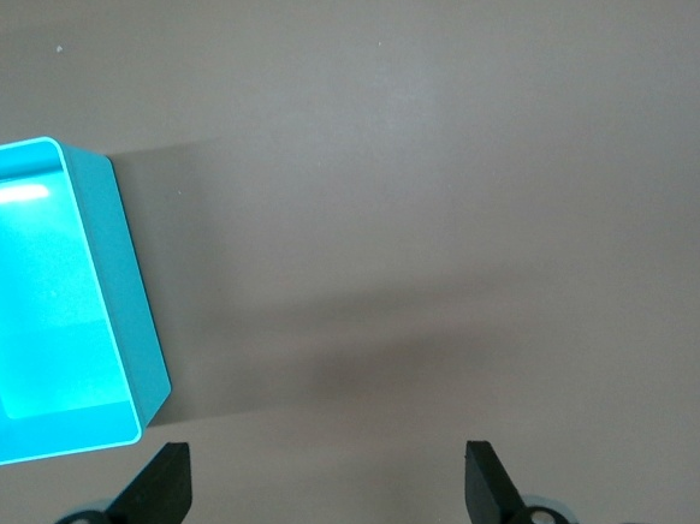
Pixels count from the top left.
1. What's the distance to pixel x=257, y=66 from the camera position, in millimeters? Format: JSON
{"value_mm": 521}
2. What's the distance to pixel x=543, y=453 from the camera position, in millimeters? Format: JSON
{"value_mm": 584}
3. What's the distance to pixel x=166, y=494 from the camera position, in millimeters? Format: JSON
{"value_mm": 131}
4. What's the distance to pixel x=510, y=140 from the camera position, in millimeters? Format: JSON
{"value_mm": 522}
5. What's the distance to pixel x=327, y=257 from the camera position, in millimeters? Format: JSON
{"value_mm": 553}
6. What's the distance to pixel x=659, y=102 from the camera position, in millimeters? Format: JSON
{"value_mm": 508}
